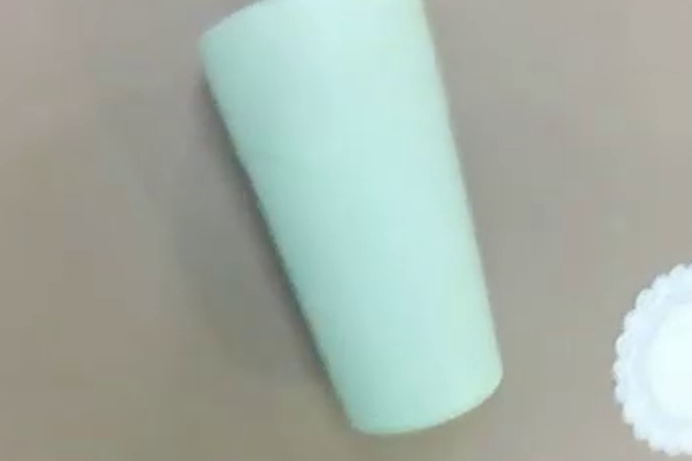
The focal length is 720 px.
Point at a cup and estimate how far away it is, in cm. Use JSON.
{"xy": [324, 76], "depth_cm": 23.0}
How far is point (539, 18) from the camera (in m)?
0.311
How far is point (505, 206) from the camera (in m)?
0.319
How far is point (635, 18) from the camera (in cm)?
31.6
